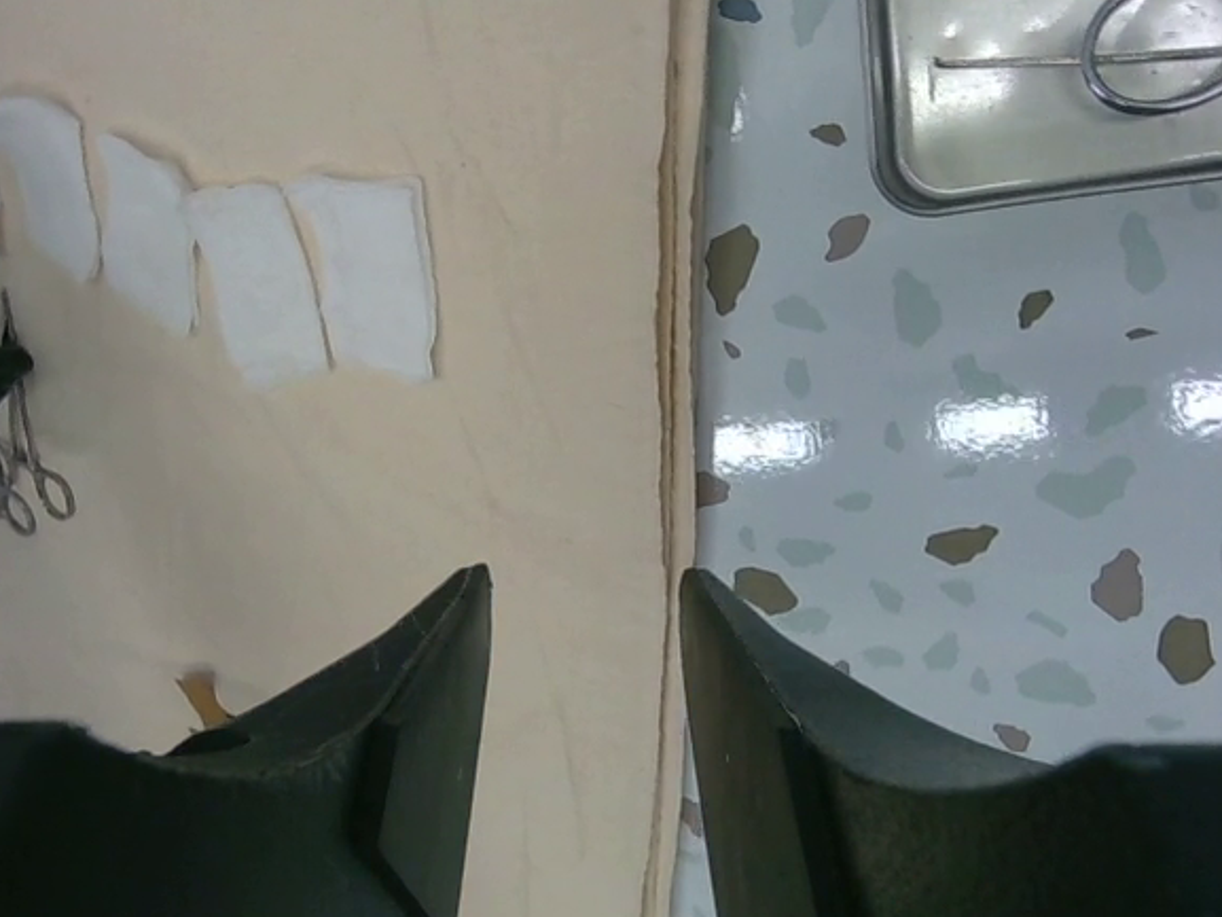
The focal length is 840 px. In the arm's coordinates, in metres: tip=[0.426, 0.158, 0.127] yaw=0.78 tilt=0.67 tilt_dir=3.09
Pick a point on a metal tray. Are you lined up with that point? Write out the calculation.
Metal tray: pixel (971, 134)
Spot straight below the gripper: (769, 414)
Error right in the picture ≈ 0.043 m
Error up in the picture ≈ 0.076 m
Picture right, in the arm's axes = (cos(yaw), sin(yaw)) = (cos(0.78), sin(0.78)) = (0.711, 0.703)
Picture up, in the arm's axes = (-sin(yaw), cos(yaw)) = (-0.703, 0.711)
Move = error right × picture right + error up × picture up = 0.043 × (0.711, 0.703) + 0.076 × (-0.703, 0.711) = (-0.023, 0.084) m
Target = tip + move = (0.426, 0.158) + (-0.023, 0.084) = (0.403, 0.242) m
Distance to move = √((-0.023)² + 0.084²) = 0.087 m
Lined up (within 0.02 m)? 0.087 ≥ 0.02, so no
